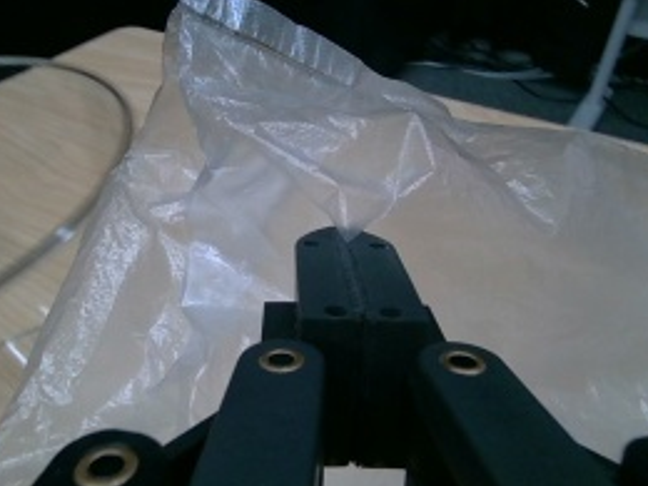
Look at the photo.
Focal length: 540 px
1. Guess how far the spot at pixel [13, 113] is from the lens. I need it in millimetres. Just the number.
511
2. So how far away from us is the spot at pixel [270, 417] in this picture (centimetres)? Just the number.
6.2
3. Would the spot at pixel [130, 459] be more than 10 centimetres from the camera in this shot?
No
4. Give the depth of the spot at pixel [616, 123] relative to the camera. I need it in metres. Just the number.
1.708
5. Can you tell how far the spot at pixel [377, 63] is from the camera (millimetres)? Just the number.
1760
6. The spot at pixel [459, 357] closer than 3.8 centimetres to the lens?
No
